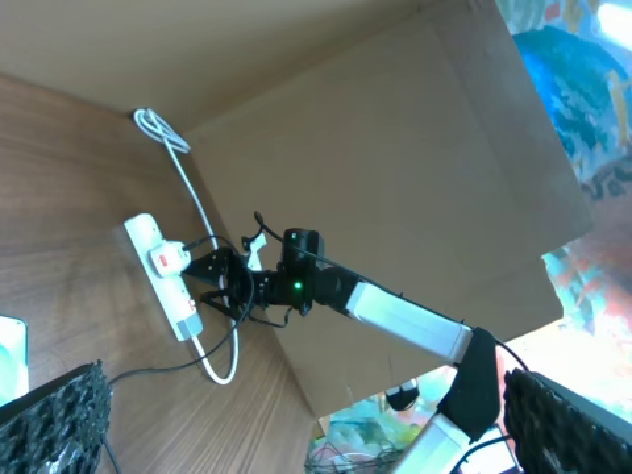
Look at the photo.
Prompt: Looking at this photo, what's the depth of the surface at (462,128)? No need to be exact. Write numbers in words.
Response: Ninety-six centimetres.

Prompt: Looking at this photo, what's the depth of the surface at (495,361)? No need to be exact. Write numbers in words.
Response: Fifty-four centimetres.

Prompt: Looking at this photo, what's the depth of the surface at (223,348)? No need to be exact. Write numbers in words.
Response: Seventy-seven centimetres.

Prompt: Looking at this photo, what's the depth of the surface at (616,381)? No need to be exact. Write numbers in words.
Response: Two hundred fifty-seven centimetres.

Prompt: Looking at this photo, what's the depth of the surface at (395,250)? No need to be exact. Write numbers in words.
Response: One hundred one centimetres.

